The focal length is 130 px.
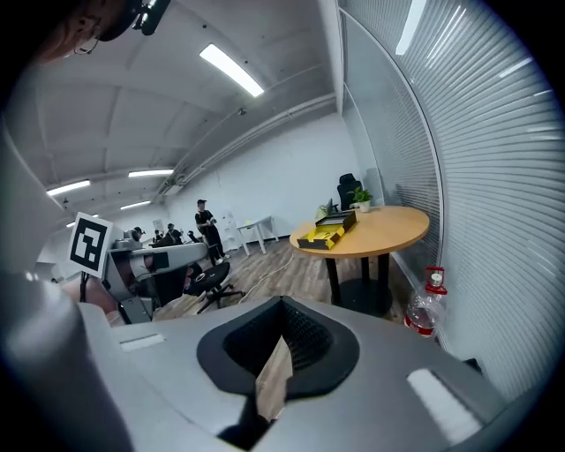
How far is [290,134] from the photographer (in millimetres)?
2845

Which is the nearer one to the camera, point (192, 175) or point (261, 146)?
point (261, 146)

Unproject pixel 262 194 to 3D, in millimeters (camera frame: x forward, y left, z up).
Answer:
(3553, 563, 882)

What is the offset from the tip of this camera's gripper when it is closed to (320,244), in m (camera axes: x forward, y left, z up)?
(0.538, -0.189, -0.032)

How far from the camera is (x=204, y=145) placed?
10.716 ft

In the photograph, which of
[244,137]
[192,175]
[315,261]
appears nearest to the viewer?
[315,261]

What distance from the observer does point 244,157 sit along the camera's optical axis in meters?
3.410

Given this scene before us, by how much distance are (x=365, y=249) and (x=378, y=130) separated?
1335 millimetres

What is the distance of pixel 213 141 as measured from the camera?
128.47 inches

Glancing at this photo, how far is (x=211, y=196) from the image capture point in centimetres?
420.5

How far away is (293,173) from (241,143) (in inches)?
58.62

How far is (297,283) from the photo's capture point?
159.4cm

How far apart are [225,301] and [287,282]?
0.903 metres

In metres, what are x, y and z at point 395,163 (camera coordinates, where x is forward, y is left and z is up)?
(0.943, -1.022, 0.580)

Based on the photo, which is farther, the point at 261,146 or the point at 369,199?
the point at 261,146

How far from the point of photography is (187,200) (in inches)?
187.12

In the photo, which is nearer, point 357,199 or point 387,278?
point 387,278

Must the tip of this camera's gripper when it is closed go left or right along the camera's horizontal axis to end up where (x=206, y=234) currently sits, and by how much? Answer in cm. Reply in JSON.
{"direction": "left", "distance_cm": 194.9}

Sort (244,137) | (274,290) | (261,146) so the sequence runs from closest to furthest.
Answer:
(274,290), (244,137), (261,146)

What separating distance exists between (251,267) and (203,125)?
3924 mm

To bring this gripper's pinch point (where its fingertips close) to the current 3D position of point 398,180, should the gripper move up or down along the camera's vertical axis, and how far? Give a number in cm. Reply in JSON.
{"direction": "up", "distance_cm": 48.5}

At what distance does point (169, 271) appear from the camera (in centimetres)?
13.8

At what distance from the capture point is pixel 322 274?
5.342 feet

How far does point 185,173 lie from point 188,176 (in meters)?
0.806

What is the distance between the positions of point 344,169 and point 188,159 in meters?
4.646

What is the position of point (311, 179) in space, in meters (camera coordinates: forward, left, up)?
(2.998, -0.654, 1.112)

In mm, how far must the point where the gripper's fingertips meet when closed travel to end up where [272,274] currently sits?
2003
